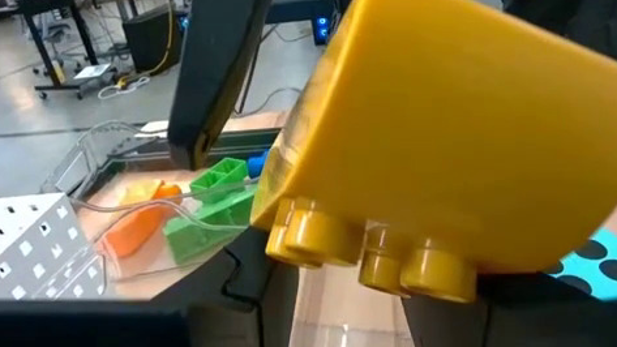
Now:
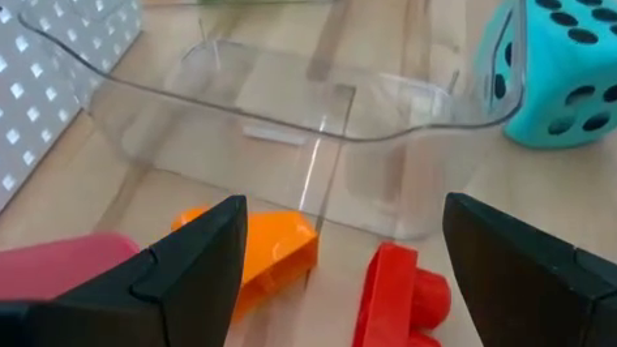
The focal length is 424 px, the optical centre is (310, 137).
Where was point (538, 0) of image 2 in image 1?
hidden
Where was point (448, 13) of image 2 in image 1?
hidden
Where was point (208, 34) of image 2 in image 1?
hidden
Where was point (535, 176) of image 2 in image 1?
out of view
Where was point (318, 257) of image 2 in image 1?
out of view
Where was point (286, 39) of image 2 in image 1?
hidden
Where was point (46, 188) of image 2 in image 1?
out of view
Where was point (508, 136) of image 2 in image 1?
out of view
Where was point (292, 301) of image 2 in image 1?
out of view
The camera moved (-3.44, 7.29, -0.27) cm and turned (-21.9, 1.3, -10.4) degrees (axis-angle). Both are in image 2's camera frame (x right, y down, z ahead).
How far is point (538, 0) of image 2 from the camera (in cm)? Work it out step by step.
Match in image 1: hidden, so can't triangulate
Depth ≈ 27.6 cm
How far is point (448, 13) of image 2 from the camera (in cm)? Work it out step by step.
Match in image 1: hidden, so can't triangulate
Depth ≈ 41.3 cm
